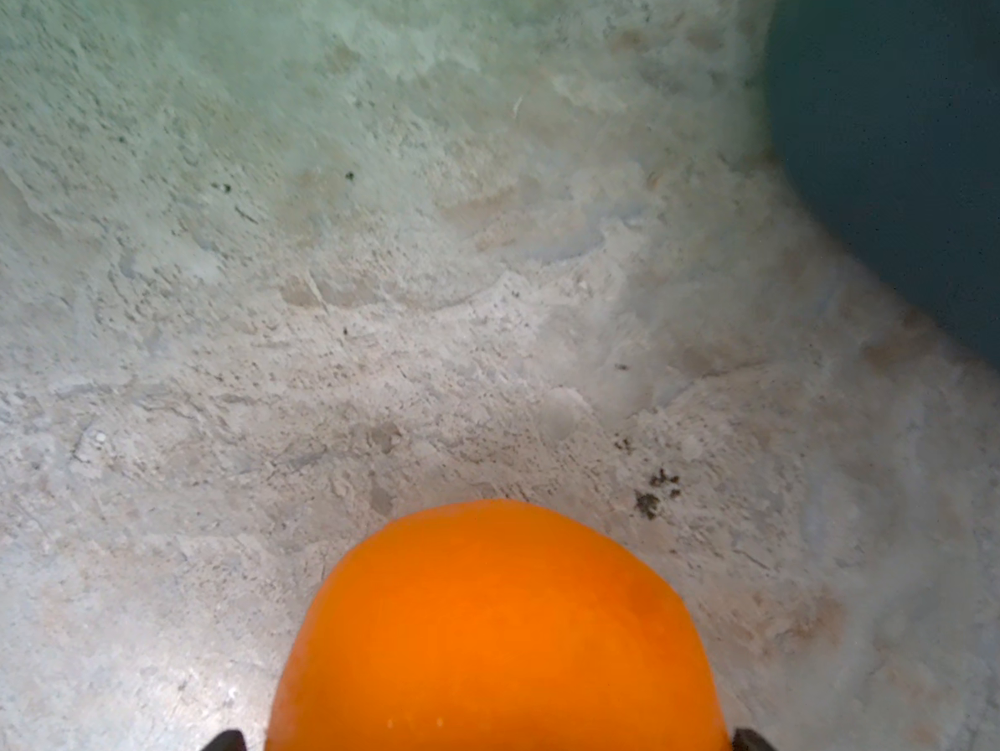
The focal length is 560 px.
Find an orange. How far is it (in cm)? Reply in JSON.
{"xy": [501, 747], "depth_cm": 6.9}
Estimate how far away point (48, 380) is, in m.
0.127
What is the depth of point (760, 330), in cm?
13.2
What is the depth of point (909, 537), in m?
0.132
